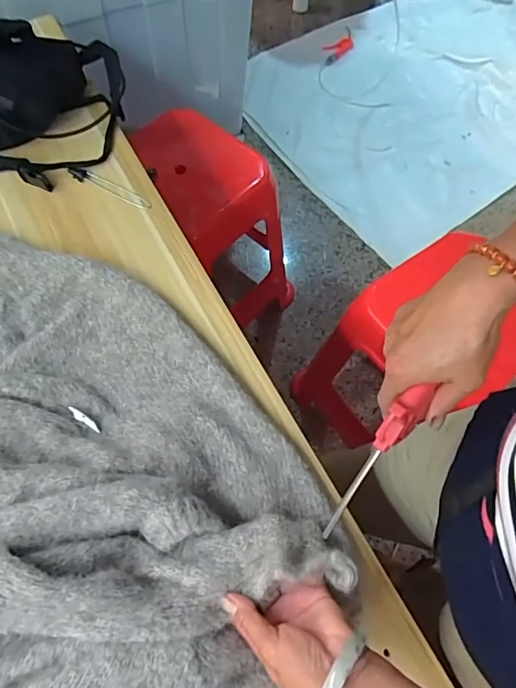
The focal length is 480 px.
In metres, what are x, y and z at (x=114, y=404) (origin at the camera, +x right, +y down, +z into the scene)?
(-0.159, 0.068, 0.530)

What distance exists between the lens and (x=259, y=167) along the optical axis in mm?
1019

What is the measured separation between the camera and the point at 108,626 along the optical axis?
38.1cm

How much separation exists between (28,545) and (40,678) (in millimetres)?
100

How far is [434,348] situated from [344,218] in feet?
4.168

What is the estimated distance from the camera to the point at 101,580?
38.8cm

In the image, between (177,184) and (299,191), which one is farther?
(299,191)

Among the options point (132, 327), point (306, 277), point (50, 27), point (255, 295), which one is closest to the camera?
point (132, 327)

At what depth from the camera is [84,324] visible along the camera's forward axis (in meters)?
0.576

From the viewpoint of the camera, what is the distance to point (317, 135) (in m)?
1.665

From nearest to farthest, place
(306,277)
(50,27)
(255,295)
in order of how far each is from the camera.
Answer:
1. (50,27)
2. (255,295)
3. (306,277)

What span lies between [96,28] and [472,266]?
102.3cm

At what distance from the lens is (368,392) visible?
1297mm

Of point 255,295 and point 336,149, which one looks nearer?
point 255,295

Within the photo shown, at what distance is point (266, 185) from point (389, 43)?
1276 millimetres

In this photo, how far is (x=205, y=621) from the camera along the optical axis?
404 mm

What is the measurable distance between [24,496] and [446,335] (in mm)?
390

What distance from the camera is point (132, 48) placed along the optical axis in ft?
3.554

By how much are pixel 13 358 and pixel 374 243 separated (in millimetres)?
1200

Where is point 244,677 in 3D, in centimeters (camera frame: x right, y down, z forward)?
(-1.2, 27.8, 39.9)

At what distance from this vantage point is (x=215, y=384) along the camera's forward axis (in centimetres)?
54.3

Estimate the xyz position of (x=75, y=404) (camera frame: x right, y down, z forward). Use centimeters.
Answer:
(-19.8, 6.6, 51.9)

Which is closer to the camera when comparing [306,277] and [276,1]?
[306,277]
